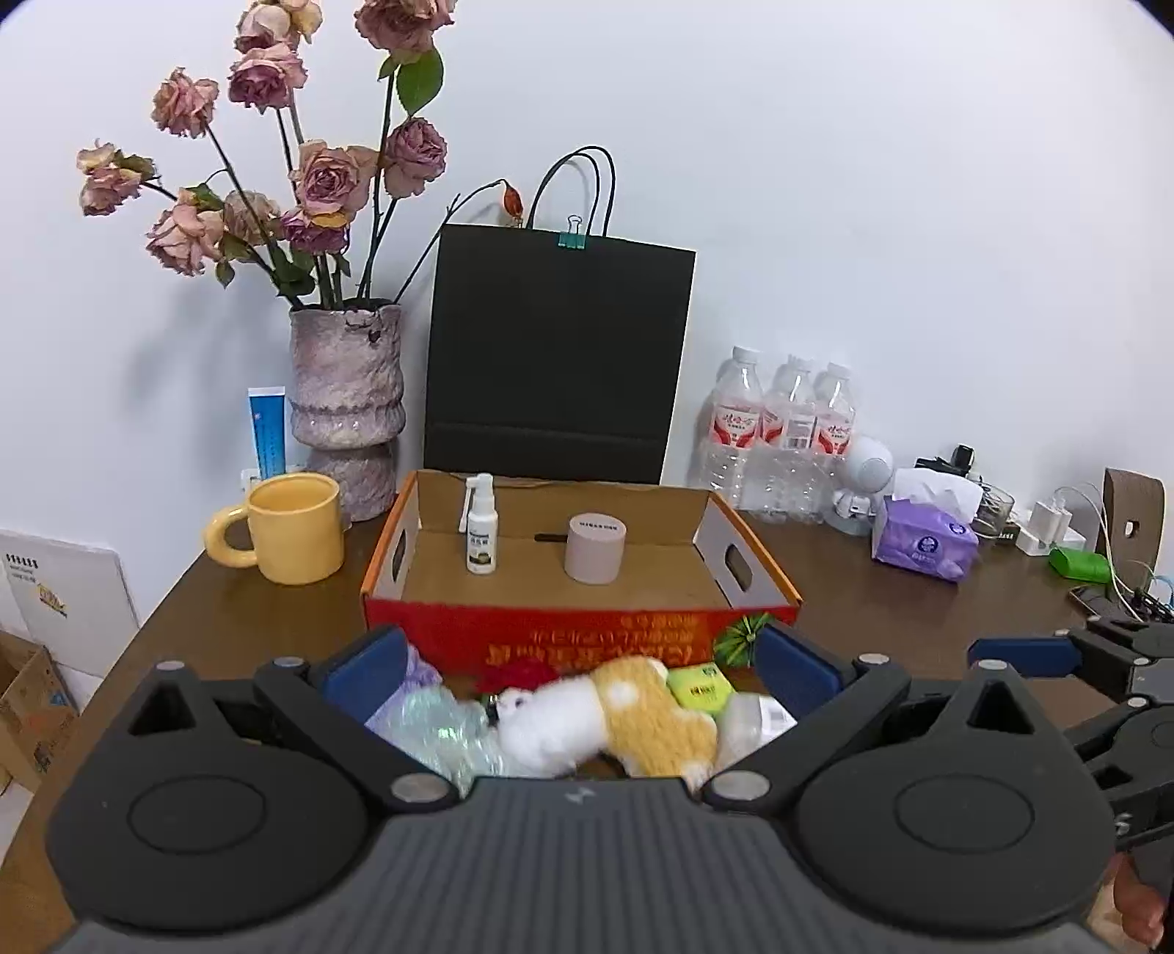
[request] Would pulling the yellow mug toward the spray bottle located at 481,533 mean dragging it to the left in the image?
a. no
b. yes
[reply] a
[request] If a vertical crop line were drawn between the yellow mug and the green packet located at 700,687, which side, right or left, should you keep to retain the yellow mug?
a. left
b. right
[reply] a
